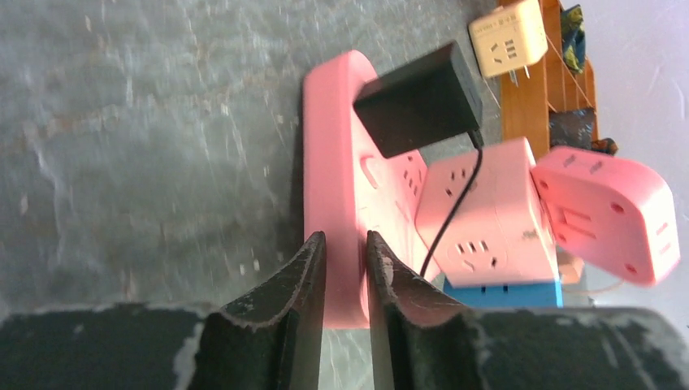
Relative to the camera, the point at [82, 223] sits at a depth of 11.7 centimetres.
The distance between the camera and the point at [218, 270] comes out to 14.9 centimetres.
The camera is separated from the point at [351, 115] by 15.5 centimetres.
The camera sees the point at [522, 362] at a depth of 3.1 centimetres.
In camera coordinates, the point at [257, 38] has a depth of 17.2 centimetres.
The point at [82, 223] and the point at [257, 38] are 11.2 centimetres apart.
